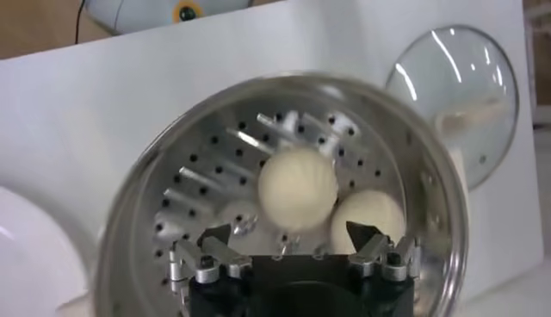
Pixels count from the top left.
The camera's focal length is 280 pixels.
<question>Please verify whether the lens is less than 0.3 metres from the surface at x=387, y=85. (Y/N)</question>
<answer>N</answer>
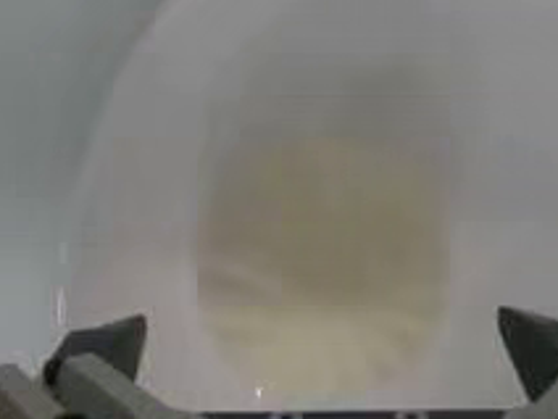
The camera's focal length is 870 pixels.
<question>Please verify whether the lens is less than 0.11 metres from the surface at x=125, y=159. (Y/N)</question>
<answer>N</answer>
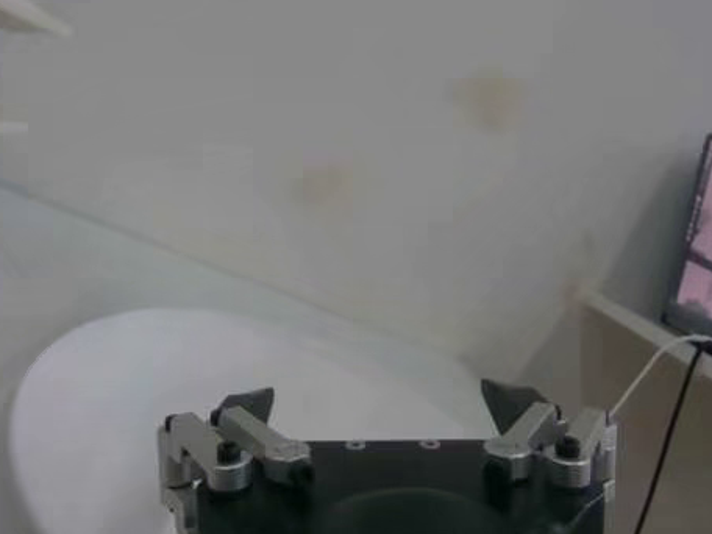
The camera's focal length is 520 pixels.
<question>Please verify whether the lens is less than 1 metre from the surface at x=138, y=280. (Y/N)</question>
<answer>Y</answer>
